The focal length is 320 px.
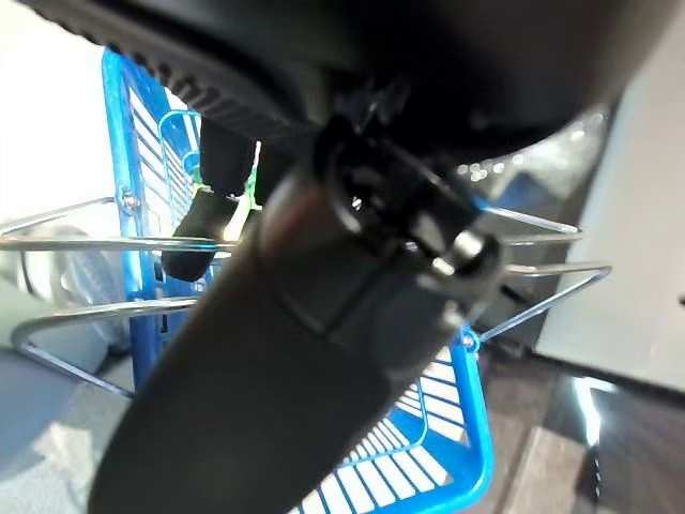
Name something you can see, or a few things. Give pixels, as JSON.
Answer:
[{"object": "wire handle", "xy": [97, 244]}]

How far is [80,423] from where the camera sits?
1.230 ft

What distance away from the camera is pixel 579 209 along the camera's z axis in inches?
20.47
